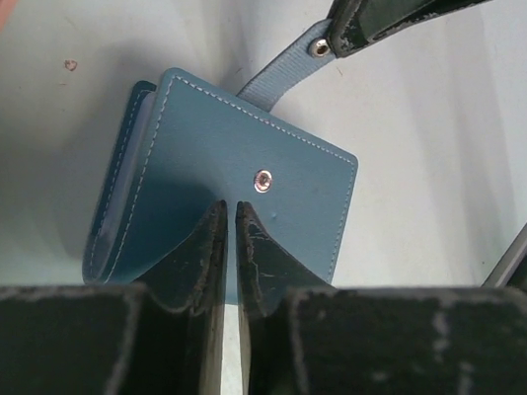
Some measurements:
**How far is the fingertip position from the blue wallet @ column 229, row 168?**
15 mm

